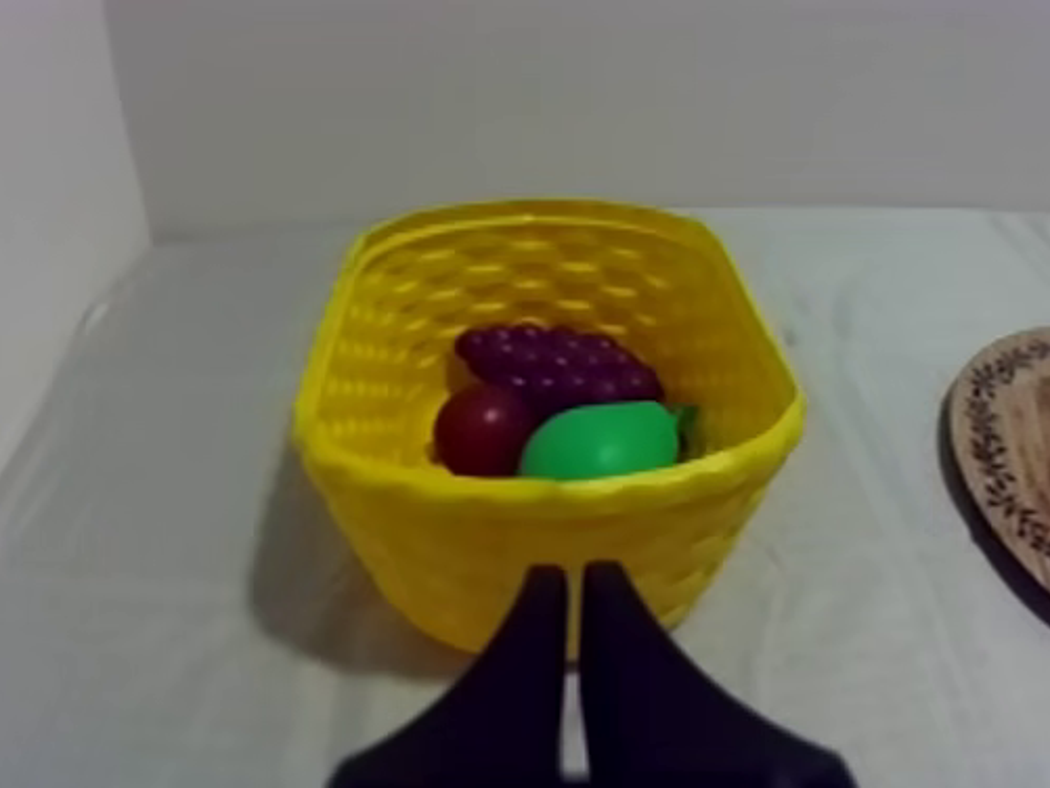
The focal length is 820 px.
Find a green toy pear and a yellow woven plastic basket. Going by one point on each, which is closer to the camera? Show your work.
Green toy pear: pixel (598, 441), depth: about 34.6 cm
Yellow woven plastic basket: pixel (543, 535), depth: about 26.7 cm
Compare the depths: 26.7 < 34.6
Closer: yellow woven plastic basket
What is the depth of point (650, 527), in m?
0.275
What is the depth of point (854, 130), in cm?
67.3
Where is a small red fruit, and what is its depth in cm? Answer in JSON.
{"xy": [478, 426], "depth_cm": 38.1}
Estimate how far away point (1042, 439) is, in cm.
41.5
